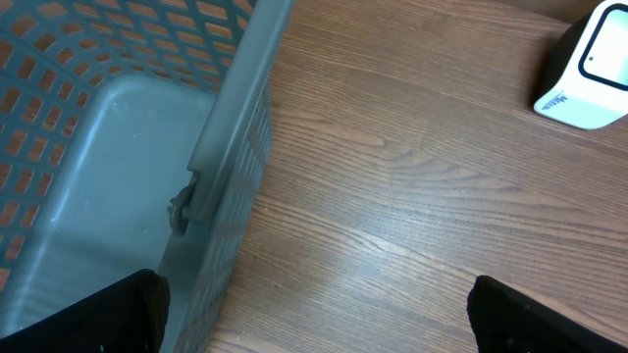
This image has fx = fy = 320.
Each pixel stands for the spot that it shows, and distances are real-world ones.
Any idea how far the spot at (479, 225) is from the spot at (600, 317)?
173 mm
distance camera the grey basket at (108, 147)
390 mm
Need depth of the spot at (600, 317) from the camera.
377 mm
the depth at the spot at (396, 160)?
411 mm
Give me the depth of the spot at (104, 98).
394 mm
From the camera, how far is the spot at (479, 225)?
396 mm
I need the actual distance from the spot at (396, 160) to the grey basket at (108, 147), not the on-screen one.
361 mm
how far away is the spot at (417, 134) from the camera in this shot
416 mm
